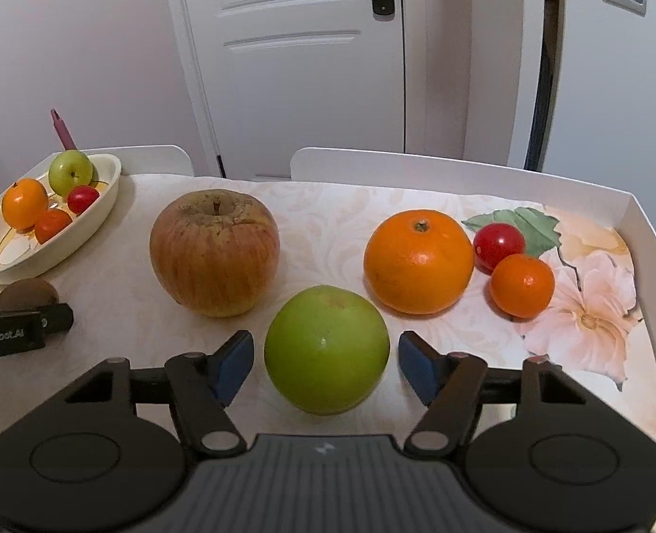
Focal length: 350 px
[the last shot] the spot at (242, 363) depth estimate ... 11.7 cm
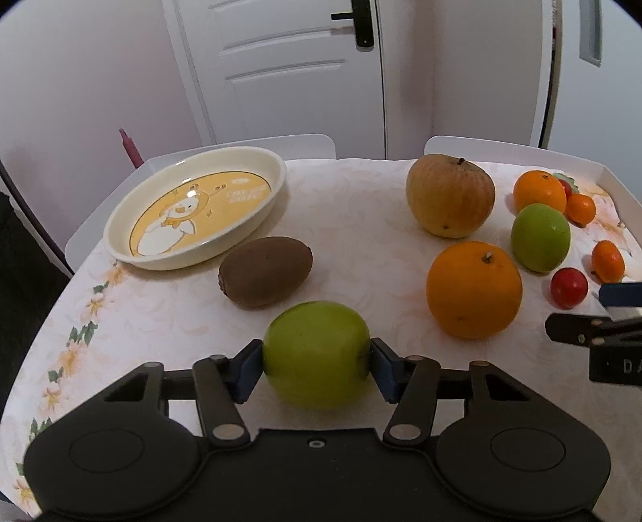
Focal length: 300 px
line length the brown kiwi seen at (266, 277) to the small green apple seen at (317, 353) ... 8.0 cm
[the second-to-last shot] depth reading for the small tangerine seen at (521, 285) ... 16.6 cm
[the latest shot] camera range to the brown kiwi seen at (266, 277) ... 19.0 cm
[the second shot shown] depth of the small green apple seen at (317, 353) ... 12.4 cm
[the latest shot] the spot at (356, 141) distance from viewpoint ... 117.4 cm
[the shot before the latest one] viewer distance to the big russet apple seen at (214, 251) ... 15.8 cm
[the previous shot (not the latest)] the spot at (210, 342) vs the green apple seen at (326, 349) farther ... the spot at (210, 342)
